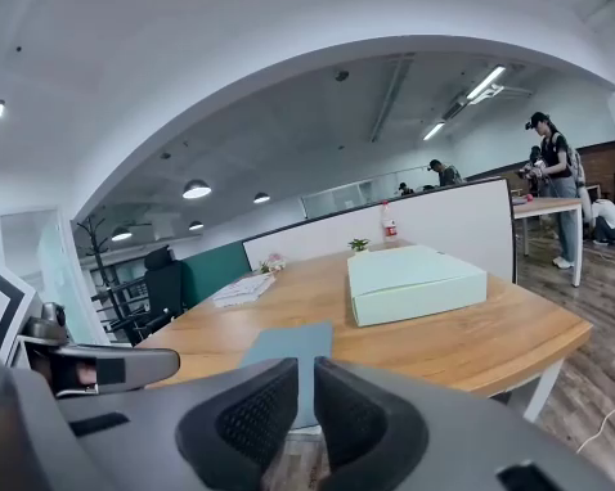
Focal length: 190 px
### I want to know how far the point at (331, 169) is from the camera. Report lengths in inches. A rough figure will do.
The range from the camera to the point at (331, 169) is 205 inches.

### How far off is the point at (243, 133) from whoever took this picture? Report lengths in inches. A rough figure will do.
The estimated depth of the point at (243, 133) from the camera is 139 inches.

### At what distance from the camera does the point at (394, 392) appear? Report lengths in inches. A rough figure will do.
Measured from the camera, the point at (394, 392) is 2 inches away.

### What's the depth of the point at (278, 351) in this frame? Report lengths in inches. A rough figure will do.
The camera is separated from the point at (278, 351) by 11 inches.

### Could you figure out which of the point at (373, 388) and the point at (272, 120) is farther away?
Of the point at (373, 388) and the point at (272, 120), the one farther from the camera is the point at (272, 120).

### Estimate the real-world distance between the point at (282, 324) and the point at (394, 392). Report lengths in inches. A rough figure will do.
The real-world distance between the point at (282, 324) and the point at (394, 392) is approximately 15 inches.

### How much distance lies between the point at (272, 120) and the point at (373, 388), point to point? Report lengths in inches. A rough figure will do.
The straight-line distance between the point at (272, 120) and the point at (373, 388) is 168 inches.

